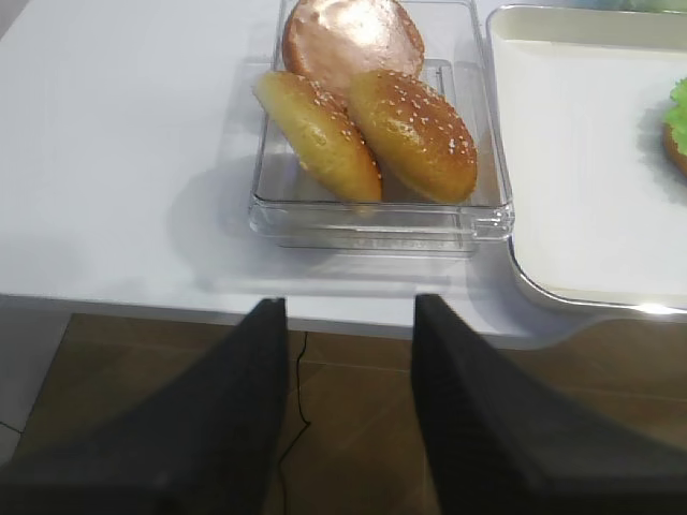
[request] Locate any buns and estimate the distance from the camera (centimetres). (Use absent if it's out of view.)
[reply] x=413, y=133, 27.9cm
[request] How far from the camera would you say the surface at x=229, y=196 is?
[reply] Approximately 36.2cm.
[request] Please compare the surface at x=586, y=273 and the surface at x=385, y=497 and say which is nearer to the camera.
[reply] The surface at x=586, y=273 is the nearer one.
